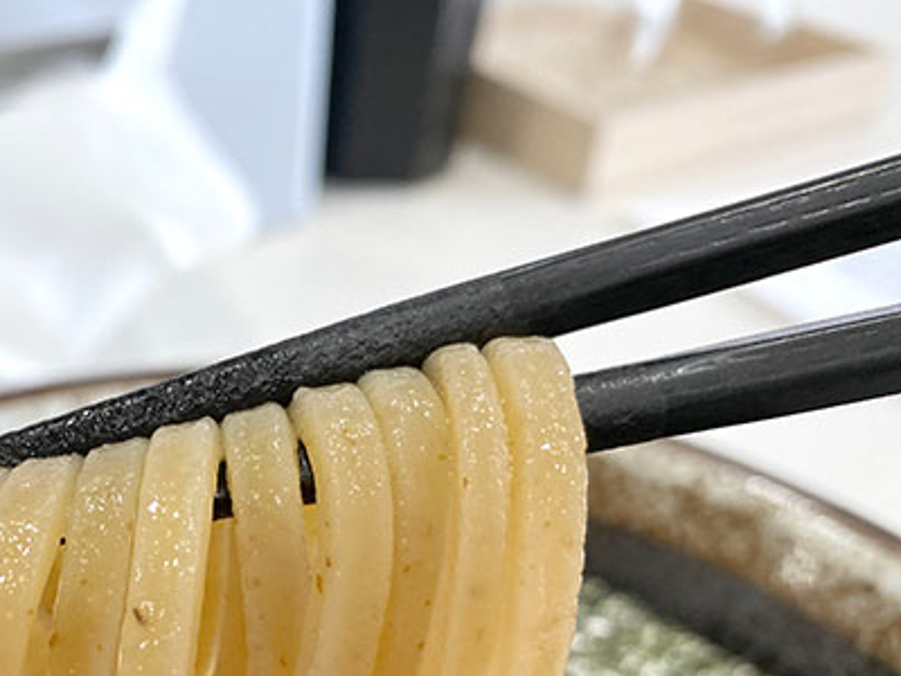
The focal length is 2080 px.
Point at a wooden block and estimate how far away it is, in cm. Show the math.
Pixel: (663, 102)
Opposite edges: (469, 98), (884, 84)
Apparent size = sqrt((884 - 469)^2 + (98 - 84)^2) = 415 px
True size: about 10.3 cm
Distance = focal length * true size / apparent size = 2080 * 10.3 / 415 = 51.6 cm
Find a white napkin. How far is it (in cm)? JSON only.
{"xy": [21, 215], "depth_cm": 42.3}
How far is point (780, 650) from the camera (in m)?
0.305
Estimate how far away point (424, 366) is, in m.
0.240
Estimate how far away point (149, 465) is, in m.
0.235
